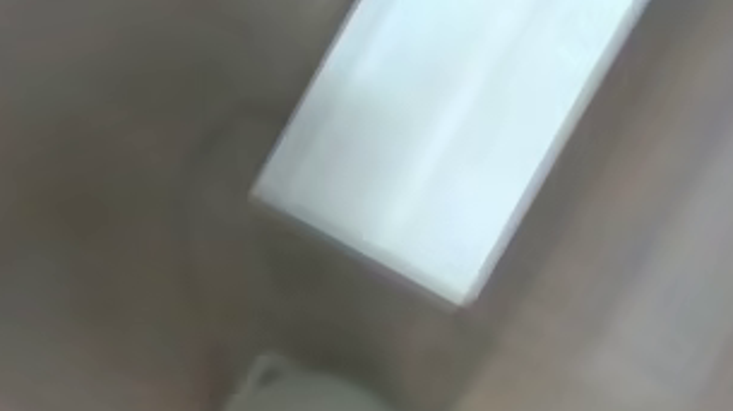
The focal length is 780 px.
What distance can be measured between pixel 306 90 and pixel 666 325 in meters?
0.134

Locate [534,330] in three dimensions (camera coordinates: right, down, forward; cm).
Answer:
(5.3, 3.9, 23.9)

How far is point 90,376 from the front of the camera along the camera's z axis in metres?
0.240

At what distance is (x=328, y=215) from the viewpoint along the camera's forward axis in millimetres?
235

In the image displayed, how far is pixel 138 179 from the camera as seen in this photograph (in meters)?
0.234

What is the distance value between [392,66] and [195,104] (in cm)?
5.8

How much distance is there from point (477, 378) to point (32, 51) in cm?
16.0

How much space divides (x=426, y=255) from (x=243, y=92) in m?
0.072

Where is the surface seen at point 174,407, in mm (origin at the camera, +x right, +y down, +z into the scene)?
(-56, 60, 241)

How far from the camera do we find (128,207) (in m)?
0.235

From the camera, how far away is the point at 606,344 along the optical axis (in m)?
0.239

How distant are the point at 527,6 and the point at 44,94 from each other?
5.52 inches

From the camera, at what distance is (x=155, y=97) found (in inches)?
9.13

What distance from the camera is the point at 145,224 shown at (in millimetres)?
236

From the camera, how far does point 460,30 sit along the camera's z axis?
0.229 m

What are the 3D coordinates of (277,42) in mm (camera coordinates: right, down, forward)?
(-24, -47, 230)

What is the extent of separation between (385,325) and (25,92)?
0.122 meters

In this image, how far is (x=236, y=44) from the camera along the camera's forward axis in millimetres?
230
